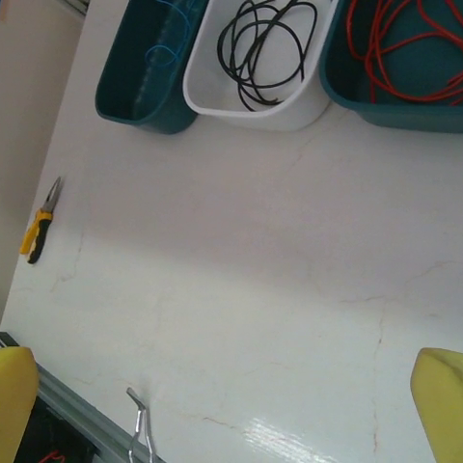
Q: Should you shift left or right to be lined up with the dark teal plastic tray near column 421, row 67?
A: Right.
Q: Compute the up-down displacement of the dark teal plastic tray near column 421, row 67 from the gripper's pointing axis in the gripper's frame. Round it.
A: 5 centimetres up.
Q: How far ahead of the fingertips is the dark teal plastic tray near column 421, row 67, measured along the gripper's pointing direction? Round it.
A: 29 centimetres.
